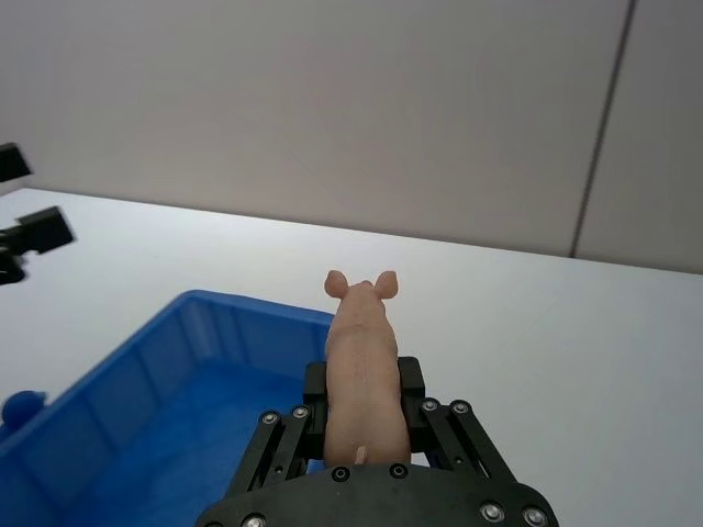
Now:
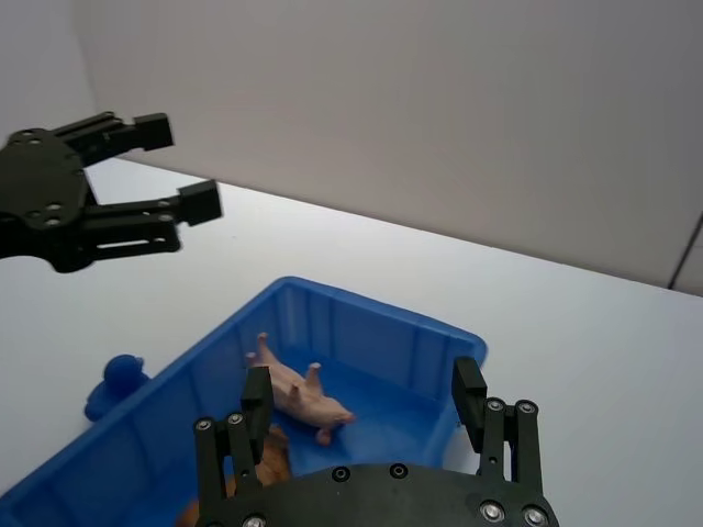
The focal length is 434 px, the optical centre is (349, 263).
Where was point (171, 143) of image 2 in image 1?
[29, 172]
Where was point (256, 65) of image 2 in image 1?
[158, 81]
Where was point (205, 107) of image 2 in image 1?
[116, 127]
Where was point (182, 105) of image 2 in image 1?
[92, 128]
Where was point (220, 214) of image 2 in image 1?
[71, 239]
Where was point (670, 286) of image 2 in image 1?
[572, 254]
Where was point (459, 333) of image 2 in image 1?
hidden
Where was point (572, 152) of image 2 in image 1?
[465, 138]
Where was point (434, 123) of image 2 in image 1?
[337, 123]
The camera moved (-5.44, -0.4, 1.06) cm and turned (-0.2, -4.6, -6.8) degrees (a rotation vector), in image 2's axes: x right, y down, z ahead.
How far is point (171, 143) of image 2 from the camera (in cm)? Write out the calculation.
Same point in image 1: (29, 172)
Lens distortion: small
Corrected for the turn = (29, 172) rotated by (0.2, 4.6, 6.8) degrees = (92, 142)
Parallax in x = 92 - 171 = -79 px
Pixels from centre = 92 - 349 = -257 px
Depth = (focal length · move right - pixels from centre · move ahead) / parallax = (434 · (-5.44) - (-257) · 1.06) / (-79) = (-2360.96 - (-272.42)) / (-79) = -2088.54 / (-79) = 26.4 cm
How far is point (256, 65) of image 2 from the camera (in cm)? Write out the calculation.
Same point in image 1: (158, 81)
Lens distortion: small
Corrected for the turn = (158, 81) rotated by (0.2, 4.6, 6.8) degrees = (220, 66)
Parallax in x = 220 - 256 = -36 px
Pixels from centre = 220 - 349 = -129 px
Depth = (focal length · move right - pixels from centre · move ahead) / parallax = (434 · (-5.44) - (-129) · 1.06) / (-36) = (-2360.96 - (-136.74)) / (-36) = -2224.22 / (-36) = 61.8 cm
